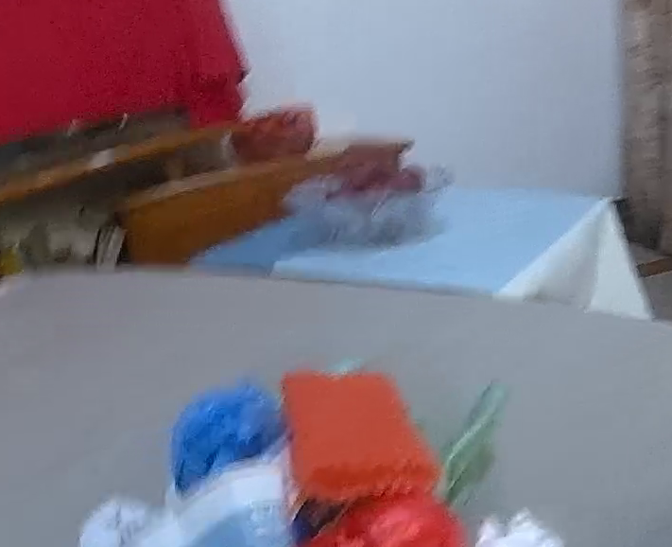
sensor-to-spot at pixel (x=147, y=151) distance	1.41 m
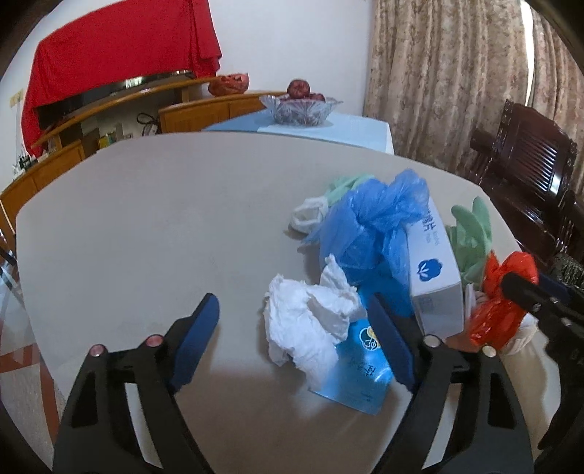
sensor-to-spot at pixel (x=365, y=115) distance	2.21 m
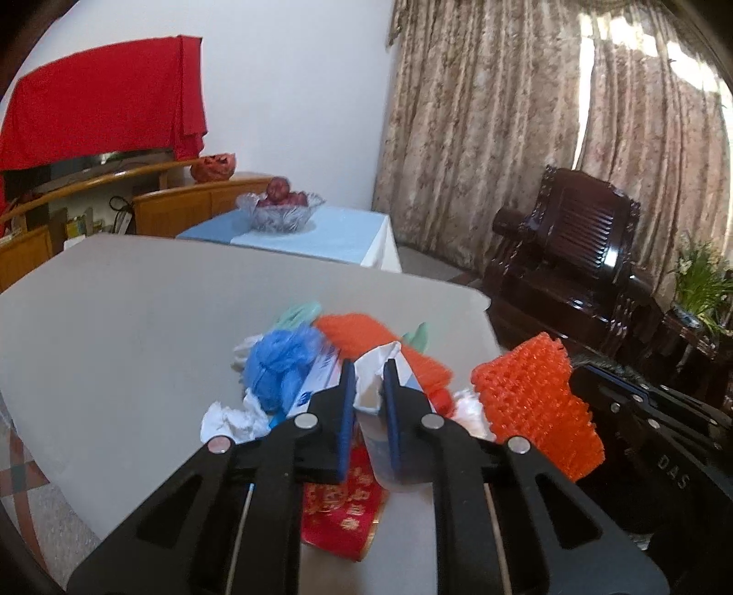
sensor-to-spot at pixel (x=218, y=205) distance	1.20 m
